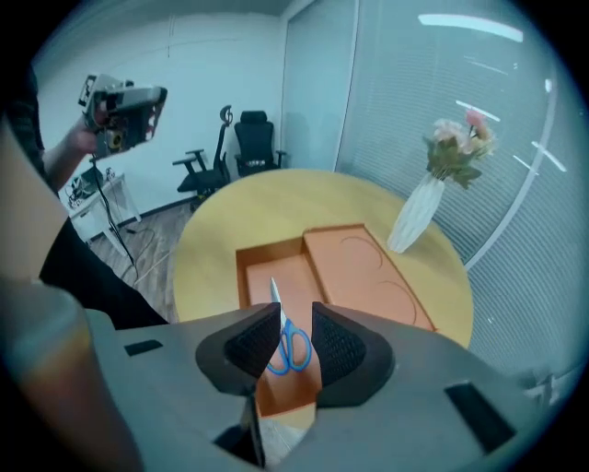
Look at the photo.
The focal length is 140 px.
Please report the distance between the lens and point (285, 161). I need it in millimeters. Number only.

1798

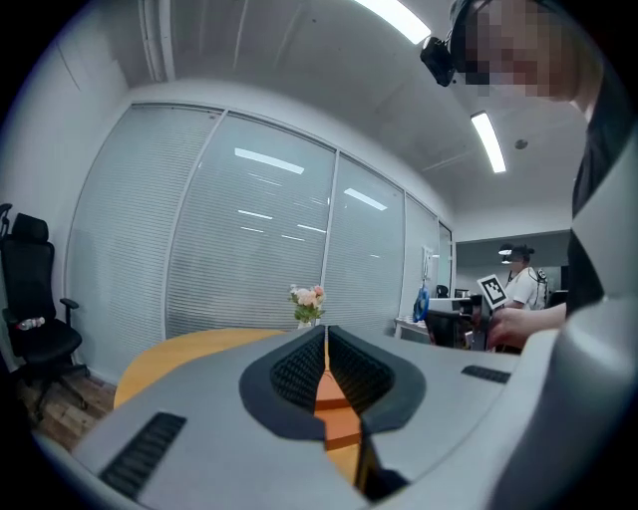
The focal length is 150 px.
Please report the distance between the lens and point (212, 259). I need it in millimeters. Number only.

845

